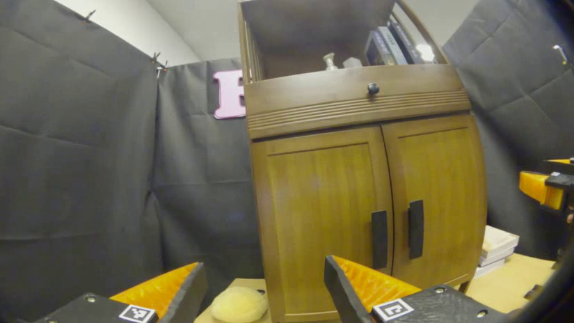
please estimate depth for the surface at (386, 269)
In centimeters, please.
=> 37.1 cm.
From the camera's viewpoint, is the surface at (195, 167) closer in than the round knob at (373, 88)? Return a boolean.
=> False
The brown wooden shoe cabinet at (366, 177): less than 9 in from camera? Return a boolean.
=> False
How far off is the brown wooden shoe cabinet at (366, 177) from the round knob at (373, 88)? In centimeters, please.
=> 20.3 cm.
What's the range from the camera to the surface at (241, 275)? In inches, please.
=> 39.9 in.
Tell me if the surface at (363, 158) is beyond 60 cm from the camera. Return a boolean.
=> False
